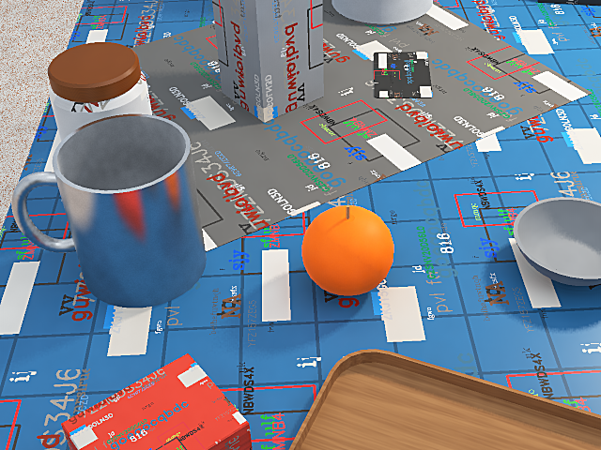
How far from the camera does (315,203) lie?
663mm

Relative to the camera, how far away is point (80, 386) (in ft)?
1.744

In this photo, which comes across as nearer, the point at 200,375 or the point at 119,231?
the point at 200,375

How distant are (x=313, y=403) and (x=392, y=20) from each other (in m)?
0.507

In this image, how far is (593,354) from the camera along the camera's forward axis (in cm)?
53.8

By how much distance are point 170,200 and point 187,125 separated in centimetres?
23.0

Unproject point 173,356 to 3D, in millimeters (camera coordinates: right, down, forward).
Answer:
(-83, 86, 548)

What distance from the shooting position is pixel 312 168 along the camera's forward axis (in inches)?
27.54

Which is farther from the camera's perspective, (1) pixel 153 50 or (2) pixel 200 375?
(1) pixel 153 50

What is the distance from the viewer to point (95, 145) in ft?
1.925

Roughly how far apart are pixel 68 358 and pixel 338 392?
17.9cm

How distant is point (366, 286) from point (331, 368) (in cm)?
6.8

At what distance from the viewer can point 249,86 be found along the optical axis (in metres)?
0.747

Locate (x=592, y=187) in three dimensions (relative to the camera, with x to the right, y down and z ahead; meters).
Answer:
(0.233, -0.030, 0.670)

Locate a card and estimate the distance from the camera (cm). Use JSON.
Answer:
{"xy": [402, 75], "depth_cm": 80.8}

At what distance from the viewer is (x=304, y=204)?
2.175ft

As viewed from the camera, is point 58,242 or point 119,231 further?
point 58,242

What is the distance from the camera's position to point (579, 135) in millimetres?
725
